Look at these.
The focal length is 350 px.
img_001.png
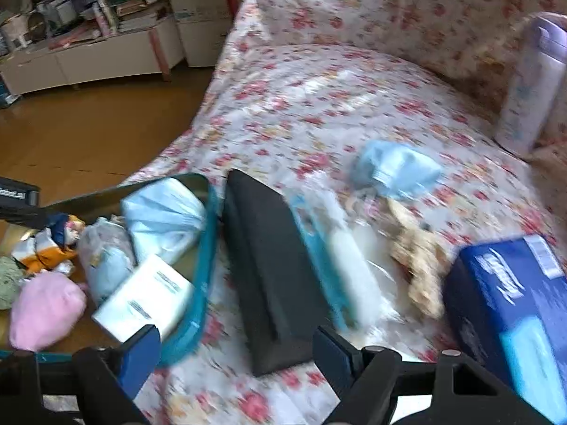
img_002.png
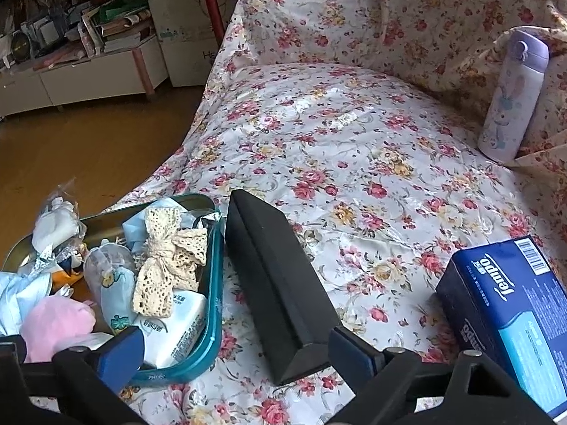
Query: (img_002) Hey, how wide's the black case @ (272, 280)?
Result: Approximately 62 mm
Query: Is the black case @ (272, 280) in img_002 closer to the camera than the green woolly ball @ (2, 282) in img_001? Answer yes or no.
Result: Yes
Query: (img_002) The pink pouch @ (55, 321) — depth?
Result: Approximately 272 mm
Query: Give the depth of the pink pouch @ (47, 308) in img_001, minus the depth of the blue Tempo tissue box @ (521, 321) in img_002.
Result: 82 mm
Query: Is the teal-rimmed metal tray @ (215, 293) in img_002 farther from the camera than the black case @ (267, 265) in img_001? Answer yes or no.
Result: Yes
